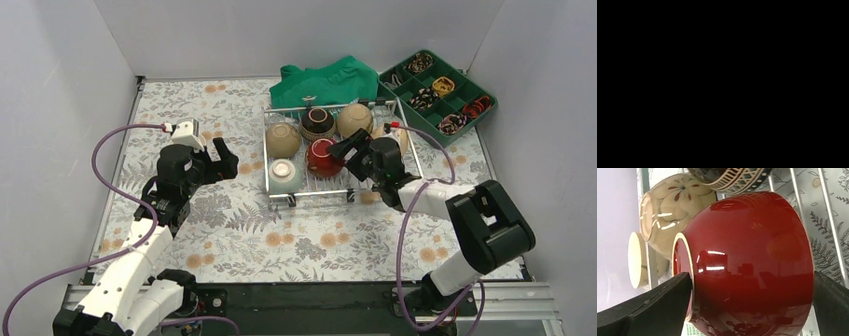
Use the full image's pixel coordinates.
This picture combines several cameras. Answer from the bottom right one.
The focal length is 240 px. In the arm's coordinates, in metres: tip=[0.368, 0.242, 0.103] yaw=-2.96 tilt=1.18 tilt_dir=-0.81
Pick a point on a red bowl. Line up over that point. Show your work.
Red bowl: pixel (747, 263)
Where the gripper would land: (751, 278)
Gap right in the picture ~ 0.014 m
Gap up in the picture ~ 0.011 m
Picture right, in the arm's axes = (cos(yaw), sin(yaw)) = (cos(-2.96), sin(-2.96)) = (-0.984, -0.181)
Picture up, in the arm's axes = (-sin(yaw), cos(yaw)) = (0.181, -0.984)
Move = gap right * picture right + gap up * picture up = 0.014 * (-0.984, -0.181) + 0.011 * (0.181, -0.984) = (-0.012, -0.013) m
Goal = tip + move = (0.368, 0.242) + (-0.012, -0.013) = (0.356, 0.229) m
Distance to move = sqrt((-0.012)**2 + (-0.013)**2) = 0.018 m
Lined up to begin with (within 0.02 m)? 0.018 < 0.02, so yes
